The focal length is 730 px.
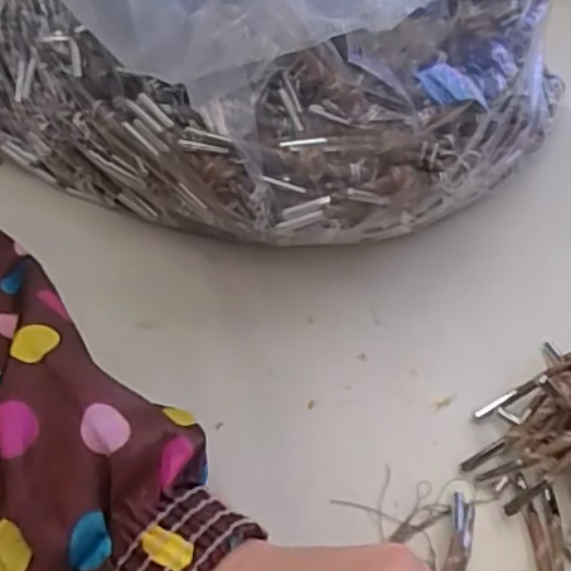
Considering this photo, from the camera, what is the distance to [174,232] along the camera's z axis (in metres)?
0.43

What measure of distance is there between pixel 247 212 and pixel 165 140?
0.192 feet

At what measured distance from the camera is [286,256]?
42.2 centimetres

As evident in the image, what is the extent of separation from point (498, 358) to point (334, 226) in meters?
0.11

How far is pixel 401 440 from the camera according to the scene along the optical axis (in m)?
0.35

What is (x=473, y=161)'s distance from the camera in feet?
1.26

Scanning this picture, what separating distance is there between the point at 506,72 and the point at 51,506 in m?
0.30

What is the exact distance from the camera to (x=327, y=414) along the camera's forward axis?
0.36 m

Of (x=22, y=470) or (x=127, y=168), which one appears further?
(x=127, y=168)

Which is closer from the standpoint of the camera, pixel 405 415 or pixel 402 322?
pixel 405 415

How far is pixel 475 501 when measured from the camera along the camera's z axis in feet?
1.08

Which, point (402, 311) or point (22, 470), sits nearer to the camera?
point (22, 470)

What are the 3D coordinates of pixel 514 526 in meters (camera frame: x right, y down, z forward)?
(0.100, 0.104, 0.321)

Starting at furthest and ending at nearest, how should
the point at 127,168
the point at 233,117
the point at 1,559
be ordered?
the point at 127,168 > the point at 233,117 > the point at 1,559

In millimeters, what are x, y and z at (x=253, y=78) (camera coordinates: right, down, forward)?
(-15, -101, 352)

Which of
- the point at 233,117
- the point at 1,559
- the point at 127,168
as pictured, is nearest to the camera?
the point at 1,559

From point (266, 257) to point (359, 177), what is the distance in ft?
0.29

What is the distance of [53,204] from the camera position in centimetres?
45.7

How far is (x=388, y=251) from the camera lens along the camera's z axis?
42.5 cm

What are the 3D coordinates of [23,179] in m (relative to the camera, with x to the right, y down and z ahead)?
(-0.162, -0.067, 0.466)

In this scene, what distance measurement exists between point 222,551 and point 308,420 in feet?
0.41

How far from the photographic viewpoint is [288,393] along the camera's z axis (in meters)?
0.36

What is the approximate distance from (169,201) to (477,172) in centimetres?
16.9
